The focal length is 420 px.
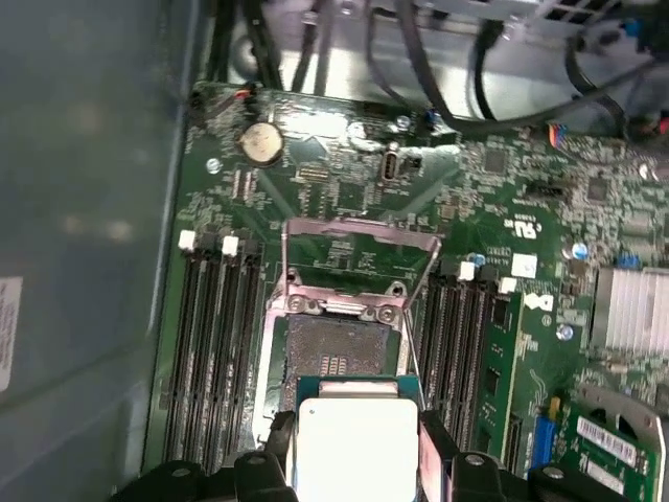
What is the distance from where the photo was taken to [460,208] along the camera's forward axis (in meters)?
0.220

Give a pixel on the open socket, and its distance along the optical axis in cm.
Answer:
(340,357), 21.4 cm

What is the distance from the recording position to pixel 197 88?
213 mm

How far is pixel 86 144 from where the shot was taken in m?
0.125

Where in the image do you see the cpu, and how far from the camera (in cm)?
(355, 437), 14.6 cm

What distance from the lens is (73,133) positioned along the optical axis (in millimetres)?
117

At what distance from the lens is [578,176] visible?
22.2 centimetres

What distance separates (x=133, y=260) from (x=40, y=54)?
0.095 m

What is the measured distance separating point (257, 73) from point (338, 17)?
0.182 feet

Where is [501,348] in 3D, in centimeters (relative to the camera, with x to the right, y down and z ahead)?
(8.0, 4.4, 19.8)

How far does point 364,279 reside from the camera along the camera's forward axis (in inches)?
8.54

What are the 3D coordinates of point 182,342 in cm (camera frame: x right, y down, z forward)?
(-7.6, 4.4, 20.9)

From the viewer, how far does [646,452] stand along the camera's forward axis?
0.155 meters

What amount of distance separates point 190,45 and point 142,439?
20.3 cm

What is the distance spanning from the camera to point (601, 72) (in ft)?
0.782

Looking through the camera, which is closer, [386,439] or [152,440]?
[386,439]

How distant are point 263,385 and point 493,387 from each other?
114 millimetres

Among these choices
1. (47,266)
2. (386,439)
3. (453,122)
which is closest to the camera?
(47,266)

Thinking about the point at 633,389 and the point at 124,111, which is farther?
the point at 633,389
